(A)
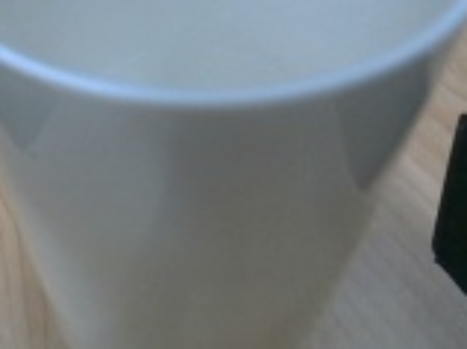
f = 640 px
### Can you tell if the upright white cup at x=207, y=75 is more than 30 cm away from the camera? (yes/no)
no

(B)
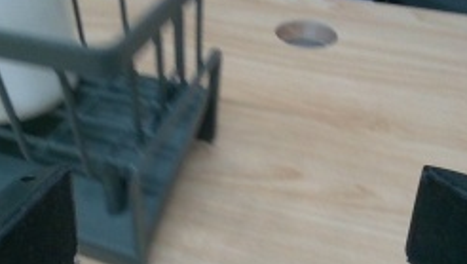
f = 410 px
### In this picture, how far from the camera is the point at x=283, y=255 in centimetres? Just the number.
18.0

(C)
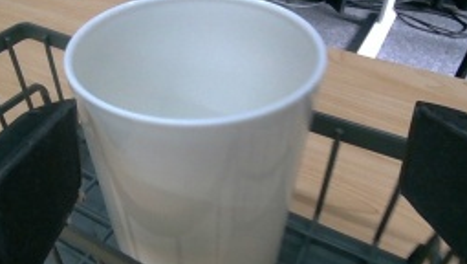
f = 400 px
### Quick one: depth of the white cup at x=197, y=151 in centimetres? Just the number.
9.7

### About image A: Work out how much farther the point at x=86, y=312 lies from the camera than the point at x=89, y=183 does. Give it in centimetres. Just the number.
3.5

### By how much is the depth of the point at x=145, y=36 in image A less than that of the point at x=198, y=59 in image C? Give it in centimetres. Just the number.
2.5

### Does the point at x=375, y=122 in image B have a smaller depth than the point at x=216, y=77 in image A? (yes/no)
no

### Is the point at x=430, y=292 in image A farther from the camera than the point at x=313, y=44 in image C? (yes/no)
yes

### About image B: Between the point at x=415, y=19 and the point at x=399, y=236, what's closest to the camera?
point at x=399, y=236

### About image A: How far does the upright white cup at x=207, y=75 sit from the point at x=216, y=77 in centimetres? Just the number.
0.2

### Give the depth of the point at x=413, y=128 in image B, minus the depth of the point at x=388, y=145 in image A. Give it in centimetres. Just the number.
16.5

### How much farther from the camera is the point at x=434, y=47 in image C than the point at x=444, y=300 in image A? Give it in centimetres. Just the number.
149.8

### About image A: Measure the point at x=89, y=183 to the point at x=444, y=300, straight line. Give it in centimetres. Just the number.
11.3

